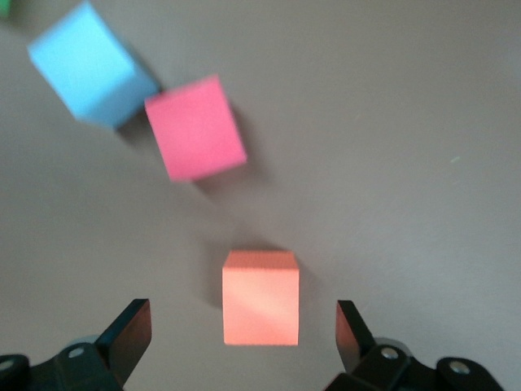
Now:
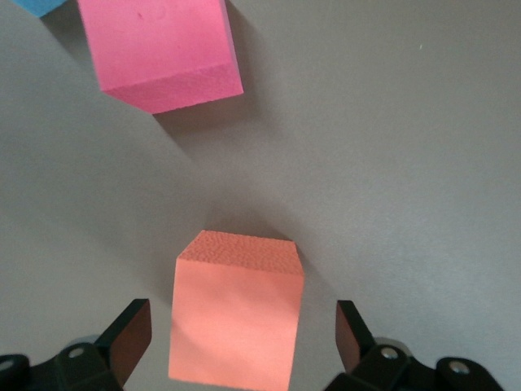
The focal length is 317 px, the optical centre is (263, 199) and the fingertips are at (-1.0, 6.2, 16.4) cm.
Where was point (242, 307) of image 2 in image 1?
[264, 294]
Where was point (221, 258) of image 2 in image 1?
[248, 266]
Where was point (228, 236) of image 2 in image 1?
[248, 252]
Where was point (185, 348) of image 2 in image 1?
[233, 323]
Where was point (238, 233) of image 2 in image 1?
[254, 249]
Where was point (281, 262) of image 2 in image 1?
[284, 265]
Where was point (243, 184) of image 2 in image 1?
[253, 217]
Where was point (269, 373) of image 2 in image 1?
[285, 334]
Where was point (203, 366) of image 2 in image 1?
[246, 334]
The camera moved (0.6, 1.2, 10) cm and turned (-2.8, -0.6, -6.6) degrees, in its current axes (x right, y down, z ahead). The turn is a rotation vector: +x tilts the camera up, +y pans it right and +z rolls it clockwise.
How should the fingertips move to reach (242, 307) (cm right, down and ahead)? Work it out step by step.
In image 1: (264, 294)
Lens distortion: small
Corrected for the turn = (264, 294) rotated by (2.8, 0.6, 6.6) degrees = (257, 277)
Parallax in y = 277 - 307 = -30 px
Pixels from centre = 277 - 199 = 78 px
Depth = (focal length * move down - pixels from centre * move ahead) / parallax = (317 * 1.2 - 78 * 10) / (-30) = (380.4 - 780) / (-30) = -399.6 / (-30) = 13.3 cm
Right of the camera = (x - centre x) * depth / focal length = (242 - 263) * 13.3 / 317 = -0.9 cm
Down from the camera = (y - centre y) * depth / focal length = (307 - 199) * 13.3 / 317 = 4.5 cm
Offset = (right, down, depth) - fingertips = (-0.9, 4.5, 13.3) - (-1.0, 6.2, 16.4) = (0.1, -1.7, -3.1) cm
Is that point where the fingertips would close? no
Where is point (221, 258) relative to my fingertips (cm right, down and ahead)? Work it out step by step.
In image 1: (248, 266)
Lens distortion: small, but there's too little parallax to triangulate reliably
Depth ~ 15.3 cm
Right of the camera = (x - centre x) * depth / focal length = (221 - 263) * 15.3 / 317 = -2.0 cm
Down from the camera = (y - centre y) * depth / focal length = (258 - 199) * 15.3 / 317 = 2.8 cm
Offset = (right, down, depth) - fingertips = (-2.0, 2.8, 15.3) - (-1.0, 6.2, 16.4) = (-1.0, -3.4, -1.1) cm
Is that point where the fingertips would close? no
